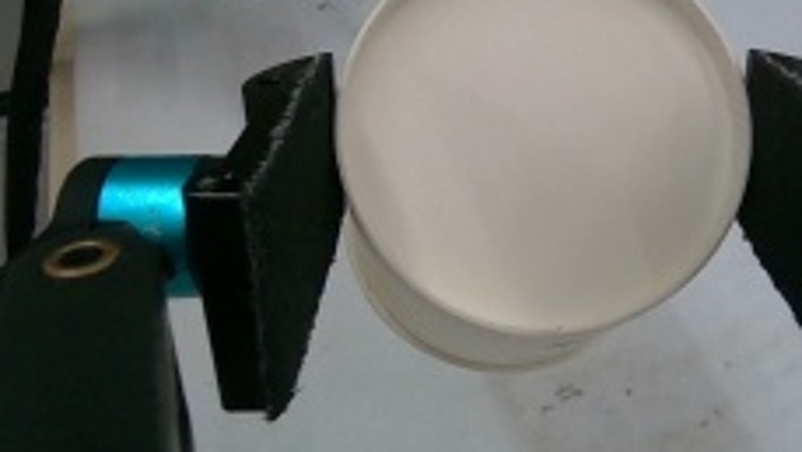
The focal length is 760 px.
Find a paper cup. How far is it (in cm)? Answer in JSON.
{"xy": [544, 110], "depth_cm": 10.1}
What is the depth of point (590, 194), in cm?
9.8
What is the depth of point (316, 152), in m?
0.095
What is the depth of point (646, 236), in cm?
9.7
